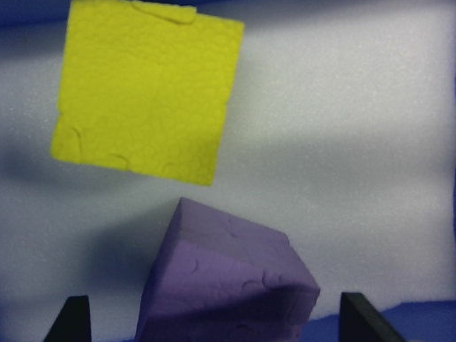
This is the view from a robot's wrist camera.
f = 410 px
For a 24 millimeters opening, is the yellow block at <146, 91> narrow enough? Write 1 for yes and 0 for no.
0

Please compute the straight-line distance between the purple block at <230, 290> and the yellow block at <146, 91>. (in millimetres) Number only.
82

